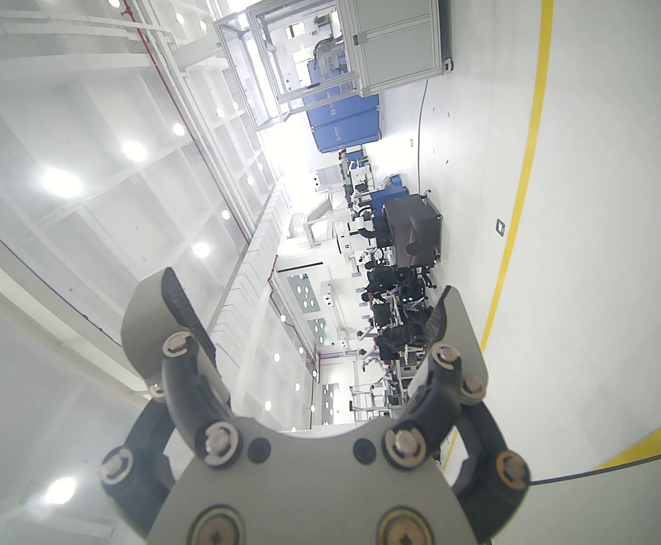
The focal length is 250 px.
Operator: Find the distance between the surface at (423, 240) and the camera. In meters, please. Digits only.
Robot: 3.03
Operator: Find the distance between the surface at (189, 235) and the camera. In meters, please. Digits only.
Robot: 4.98
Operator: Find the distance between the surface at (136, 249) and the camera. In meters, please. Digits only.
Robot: 3.94
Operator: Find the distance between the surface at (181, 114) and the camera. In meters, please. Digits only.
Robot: 5.14
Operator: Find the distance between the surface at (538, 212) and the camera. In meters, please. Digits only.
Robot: 1.24
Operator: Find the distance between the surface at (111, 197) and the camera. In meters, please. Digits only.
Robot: 3.59
